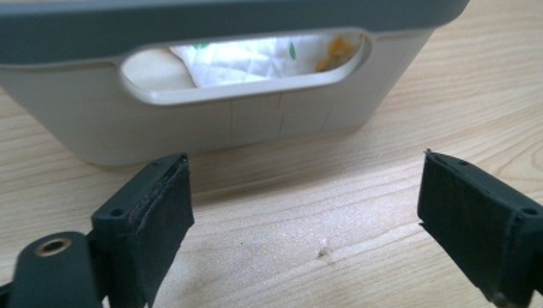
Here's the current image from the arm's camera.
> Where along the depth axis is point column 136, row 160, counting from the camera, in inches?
5.9 inches
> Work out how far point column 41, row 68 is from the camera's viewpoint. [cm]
8.8 centimeters
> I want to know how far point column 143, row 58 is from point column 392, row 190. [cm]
16.3 centimeters
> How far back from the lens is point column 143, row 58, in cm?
18.4 centimeters
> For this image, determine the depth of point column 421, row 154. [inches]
6.9 inches
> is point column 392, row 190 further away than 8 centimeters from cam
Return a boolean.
True
